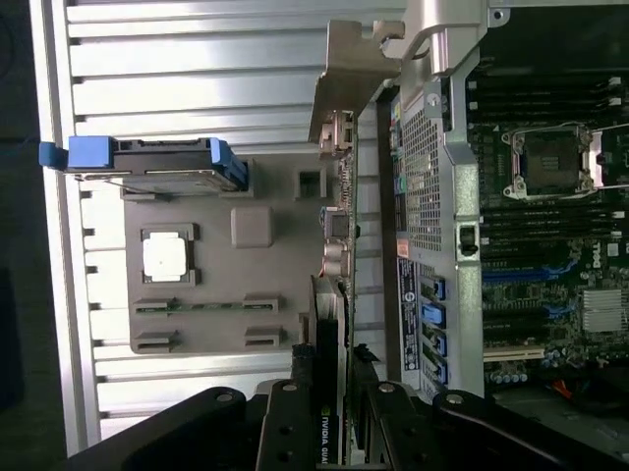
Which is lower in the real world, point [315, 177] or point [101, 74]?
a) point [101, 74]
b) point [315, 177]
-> a)
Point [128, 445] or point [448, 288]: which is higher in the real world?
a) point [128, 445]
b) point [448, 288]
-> a)
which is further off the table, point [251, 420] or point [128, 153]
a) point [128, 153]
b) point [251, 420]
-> b)
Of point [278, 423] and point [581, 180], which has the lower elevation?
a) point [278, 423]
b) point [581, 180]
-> b)
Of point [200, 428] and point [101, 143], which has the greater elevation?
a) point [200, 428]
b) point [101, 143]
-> a)
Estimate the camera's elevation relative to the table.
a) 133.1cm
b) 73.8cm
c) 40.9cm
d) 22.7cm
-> c)
